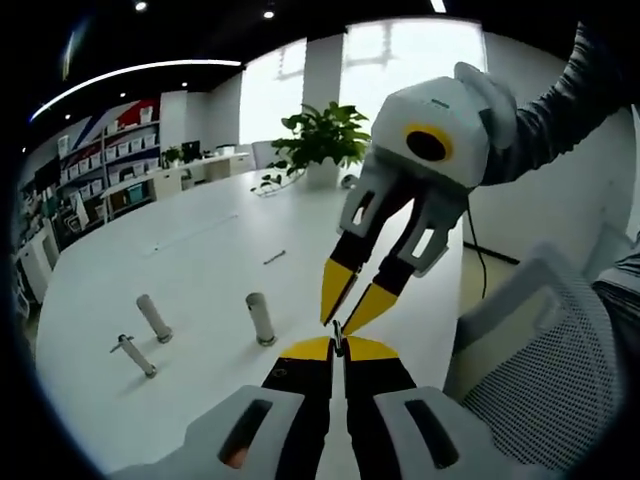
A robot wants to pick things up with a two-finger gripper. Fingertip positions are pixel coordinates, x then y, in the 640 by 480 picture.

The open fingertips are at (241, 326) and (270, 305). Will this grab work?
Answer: Yes

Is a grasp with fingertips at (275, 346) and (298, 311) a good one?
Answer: No

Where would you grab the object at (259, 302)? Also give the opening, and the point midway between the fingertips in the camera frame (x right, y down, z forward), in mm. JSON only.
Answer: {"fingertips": [[242, 324], [279, 315]], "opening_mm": 41, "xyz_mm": [-75, 80, 204]}

